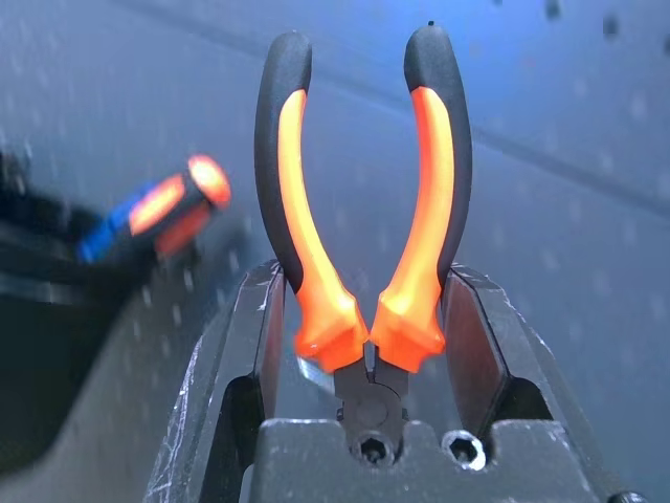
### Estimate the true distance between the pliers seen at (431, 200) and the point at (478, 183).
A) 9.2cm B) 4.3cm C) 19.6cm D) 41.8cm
A

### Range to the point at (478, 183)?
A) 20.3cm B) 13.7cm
A

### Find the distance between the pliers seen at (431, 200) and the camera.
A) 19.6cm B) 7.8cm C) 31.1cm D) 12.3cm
D

